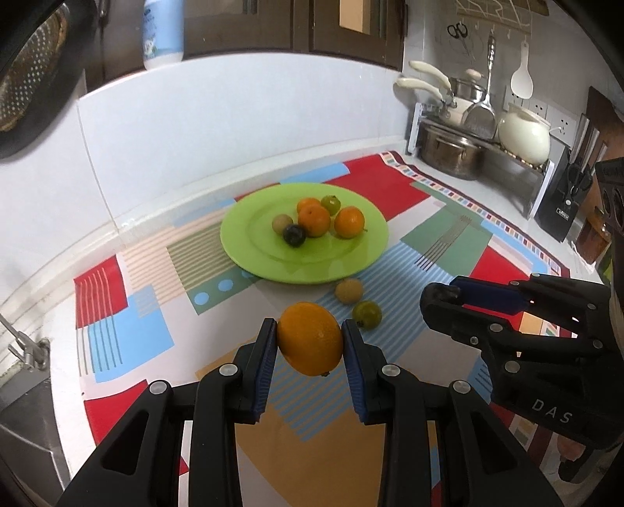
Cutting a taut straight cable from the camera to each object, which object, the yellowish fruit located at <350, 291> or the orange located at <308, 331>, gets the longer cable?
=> the yellowish fruit
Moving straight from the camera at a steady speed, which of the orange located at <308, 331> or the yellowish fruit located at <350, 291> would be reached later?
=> the yellowish fruit
